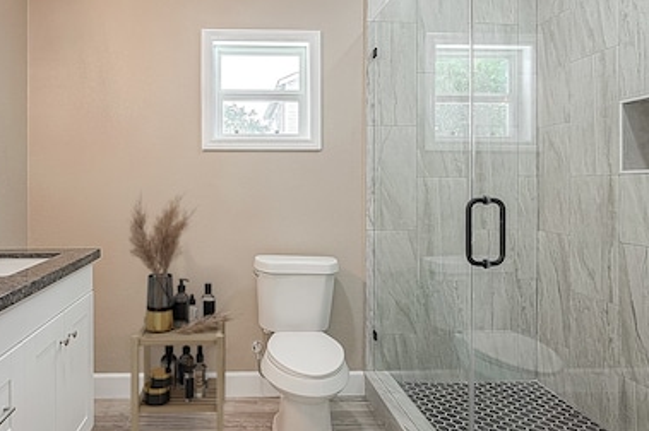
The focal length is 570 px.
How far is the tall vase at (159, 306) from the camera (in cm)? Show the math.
Endpoints: (158, 273), (158, 333)
Actual size ~ 28.6 cm
Apparent size = 333 - 273 = 60 px
Distance from the camera = focal length * actual size / apparent size = 570 * 28.6 / 60 = 271.7 cm
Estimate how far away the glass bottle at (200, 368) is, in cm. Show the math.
Endpoints: (200, 345), (200, 398)
Actual size ~ 26.9 cm
Apparent size = 398 - 345 = 53 px
Distance from the camera = focal length * actual size / apparent size = 570 * 26.9 / 53 = 289.3 cm
